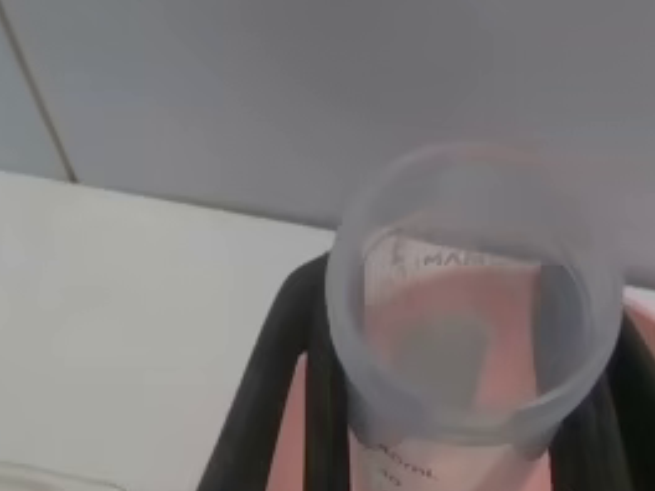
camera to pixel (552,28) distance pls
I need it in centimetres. Looks like 26.7 centimetres.
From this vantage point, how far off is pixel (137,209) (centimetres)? It's 39.0 centimetres away.
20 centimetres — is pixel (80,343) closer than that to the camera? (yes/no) no
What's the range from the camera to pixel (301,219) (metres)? 0.378 metres or so.
